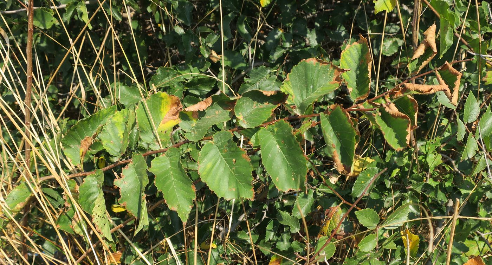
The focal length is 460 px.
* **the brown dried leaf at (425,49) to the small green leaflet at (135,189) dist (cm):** 39
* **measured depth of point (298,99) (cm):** 49
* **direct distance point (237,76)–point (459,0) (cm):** 34
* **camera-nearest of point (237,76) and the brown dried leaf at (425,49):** brown dried leaf at (425,49)
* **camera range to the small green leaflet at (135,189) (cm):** 50
